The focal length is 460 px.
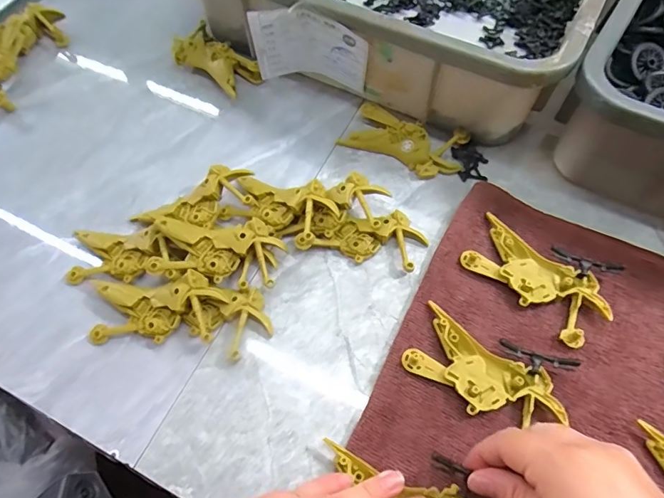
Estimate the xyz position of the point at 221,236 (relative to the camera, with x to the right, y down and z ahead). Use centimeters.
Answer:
(-8.2, -0.9, 34.2)

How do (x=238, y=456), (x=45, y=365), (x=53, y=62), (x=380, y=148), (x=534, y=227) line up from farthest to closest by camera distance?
(x=53, y=62)
(x=380, y=148)
(x=534, y=227)
(x=45, y=365)
(x=238, y=456)

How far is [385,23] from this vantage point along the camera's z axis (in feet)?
1.073

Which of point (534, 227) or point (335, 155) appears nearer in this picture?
point (534, 227)

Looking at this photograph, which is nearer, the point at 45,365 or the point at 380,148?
the point at 45,365

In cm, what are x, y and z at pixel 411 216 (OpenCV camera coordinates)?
(6.5, -2.6, 37.8)

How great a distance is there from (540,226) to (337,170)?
17.1cm

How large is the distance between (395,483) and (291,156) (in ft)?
0.894

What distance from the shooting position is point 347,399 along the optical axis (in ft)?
1.015

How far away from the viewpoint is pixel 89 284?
354 mm

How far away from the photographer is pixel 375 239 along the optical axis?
361 mm

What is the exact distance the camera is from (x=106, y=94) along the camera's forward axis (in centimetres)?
44.9

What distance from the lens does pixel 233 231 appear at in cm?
34.3

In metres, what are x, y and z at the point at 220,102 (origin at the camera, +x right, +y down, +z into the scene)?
(-0.106, -0.140, 0.441)

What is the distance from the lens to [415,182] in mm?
393

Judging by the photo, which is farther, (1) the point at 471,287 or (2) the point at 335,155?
(2) the point at 335,155

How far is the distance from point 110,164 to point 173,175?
0.062m

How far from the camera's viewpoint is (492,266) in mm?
341

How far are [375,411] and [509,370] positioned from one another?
0.092m

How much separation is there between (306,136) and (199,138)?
0.320 ft

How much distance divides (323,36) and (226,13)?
0.343 feet

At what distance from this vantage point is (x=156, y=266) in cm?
33.2

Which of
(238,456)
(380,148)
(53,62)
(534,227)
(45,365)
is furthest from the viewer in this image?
(53,62)
